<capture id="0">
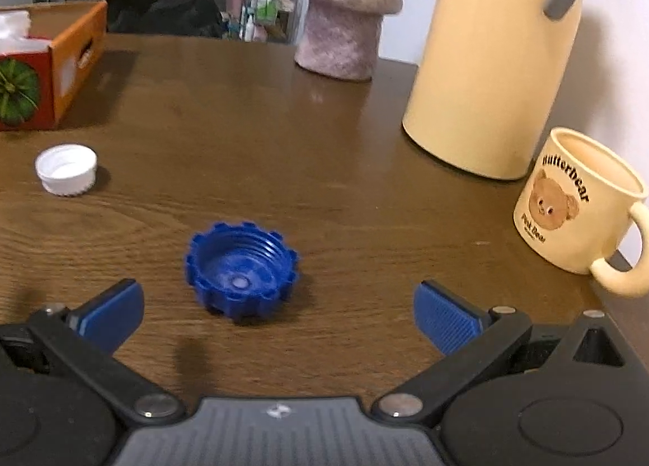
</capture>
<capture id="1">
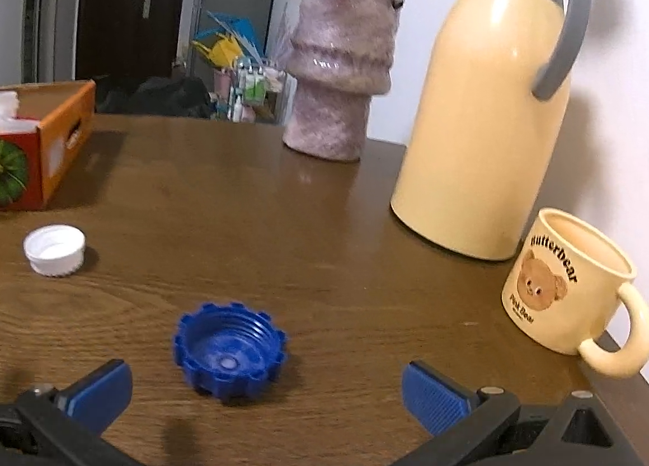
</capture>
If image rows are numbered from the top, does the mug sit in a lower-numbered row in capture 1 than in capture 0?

No

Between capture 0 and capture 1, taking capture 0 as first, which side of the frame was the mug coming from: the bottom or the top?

The top

